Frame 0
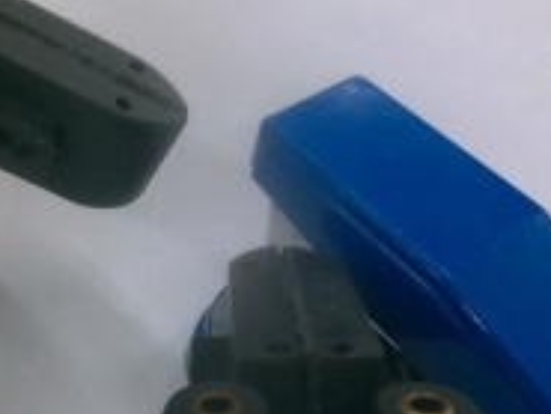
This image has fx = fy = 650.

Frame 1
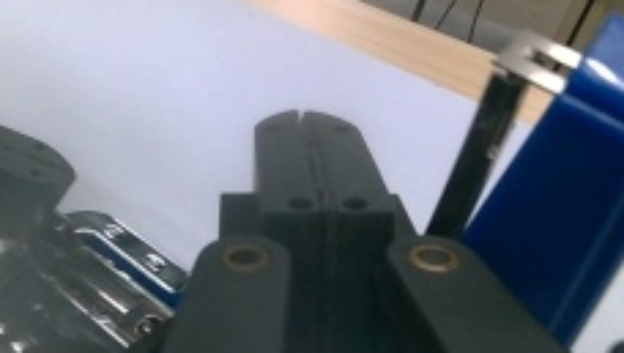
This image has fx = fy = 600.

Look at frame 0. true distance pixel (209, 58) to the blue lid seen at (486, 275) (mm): 158
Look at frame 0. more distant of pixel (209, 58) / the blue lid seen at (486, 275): pixel (209, 58)
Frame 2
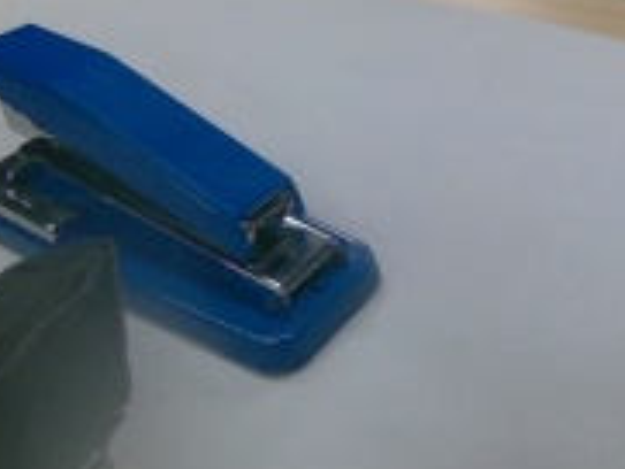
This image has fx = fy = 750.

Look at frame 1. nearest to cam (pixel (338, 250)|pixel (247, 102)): pixel (338, 250)
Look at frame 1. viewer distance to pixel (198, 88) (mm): 271
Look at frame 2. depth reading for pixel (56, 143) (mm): 244
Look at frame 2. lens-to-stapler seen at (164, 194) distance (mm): 206
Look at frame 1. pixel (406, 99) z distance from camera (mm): 292
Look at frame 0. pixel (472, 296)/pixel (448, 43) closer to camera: pixel (472, 296)
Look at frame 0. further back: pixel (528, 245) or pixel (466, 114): pixel (466, 114)
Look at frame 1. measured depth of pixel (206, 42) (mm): 301
